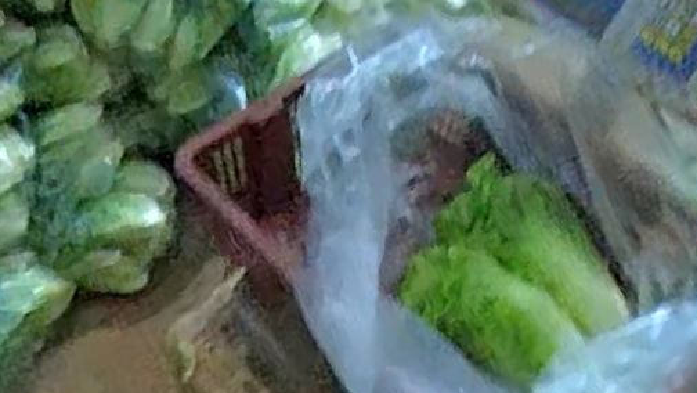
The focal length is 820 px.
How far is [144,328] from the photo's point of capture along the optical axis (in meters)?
1.48

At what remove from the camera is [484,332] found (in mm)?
736

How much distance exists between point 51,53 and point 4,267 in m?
0.37

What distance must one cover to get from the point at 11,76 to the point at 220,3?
36.4 centimetres

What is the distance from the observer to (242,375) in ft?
2.88

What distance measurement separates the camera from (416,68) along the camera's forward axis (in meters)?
0.69

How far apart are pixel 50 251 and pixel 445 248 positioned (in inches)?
36.33

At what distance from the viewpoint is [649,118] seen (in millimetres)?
756

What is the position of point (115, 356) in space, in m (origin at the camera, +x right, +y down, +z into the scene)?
(-0.411, 0.282, 1.478)

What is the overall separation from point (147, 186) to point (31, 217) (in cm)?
19.8

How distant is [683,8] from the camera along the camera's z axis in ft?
2.43

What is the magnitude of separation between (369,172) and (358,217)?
0.05m

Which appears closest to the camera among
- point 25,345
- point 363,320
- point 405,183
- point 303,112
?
point 363,320

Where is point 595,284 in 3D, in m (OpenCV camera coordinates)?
(0.240, 0.085, 0.798)

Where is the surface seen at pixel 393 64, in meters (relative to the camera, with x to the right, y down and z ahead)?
(0.037, -0.109, 0.678)

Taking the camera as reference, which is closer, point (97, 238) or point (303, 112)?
point (303, 112)

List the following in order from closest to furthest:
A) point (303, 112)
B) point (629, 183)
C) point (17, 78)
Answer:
point (303, 112) < point (629, 183) < point (17, 78)

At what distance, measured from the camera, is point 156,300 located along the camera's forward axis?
1.50m

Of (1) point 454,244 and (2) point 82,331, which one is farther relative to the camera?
(2) point 82,331

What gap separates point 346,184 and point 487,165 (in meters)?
0.26

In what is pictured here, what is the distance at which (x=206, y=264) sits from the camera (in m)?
1.49

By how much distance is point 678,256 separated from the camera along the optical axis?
2.291 ft

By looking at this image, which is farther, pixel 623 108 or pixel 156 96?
pixel 156 96
